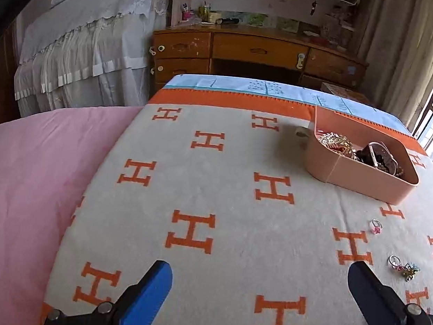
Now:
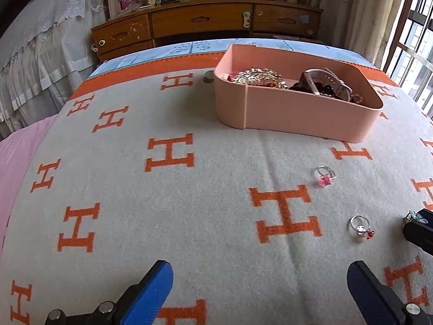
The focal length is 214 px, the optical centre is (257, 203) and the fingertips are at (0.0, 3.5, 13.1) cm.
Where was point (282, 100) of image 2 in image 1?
[358, 170]
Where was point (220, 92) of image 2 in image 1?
[313, 151]
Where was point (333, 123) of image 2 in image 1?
[384, 190]
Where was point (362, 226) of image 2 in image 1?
[396, 262]
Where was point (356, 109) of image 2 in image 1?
[401, 183]
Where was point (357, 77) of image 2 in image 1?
[401, 151]
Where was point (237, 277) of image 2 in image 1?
[325, 284]
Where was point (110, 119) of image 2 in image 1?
[208, 140]
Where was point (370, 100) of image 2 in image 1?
[408, 173]
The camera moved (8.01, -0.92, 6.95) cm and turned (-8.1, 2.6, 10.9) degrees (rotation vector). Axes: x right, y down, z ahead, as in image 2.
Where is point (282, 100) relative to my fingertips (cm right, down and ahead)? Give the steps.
Match in image 1: (358, 170)
Lens distortion: too large to triangulate
Estimated depth ~ 16.9 cm
Right of the camera ~ 2.2 cm
Down from the camera ~ -8.9 cm
From the fingertips = (right, down, depth) - fingertips = (2.2, -8.9, 16.9) - (0.0, 3.5, 13.1) = (2.2, -12.4, 3.8) cm
Between the fingers? no
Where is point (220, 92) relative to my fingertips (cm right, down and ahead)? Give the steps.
Match in image 1: (313, 151)
Lens distortion: too large to triangulate
Estimated depth ~ 17.3 cm
Right of the camera ~ -3.4 cm
Down from the camera ~ -10.0 cm
From the fingertips = (right, down, depth) - fingertips = (-3.4, -10.0, 17.3) - (0.0, 3.5, 13.1) = (-3.4, -13.5, 4.2) cm
Between the fingers? no
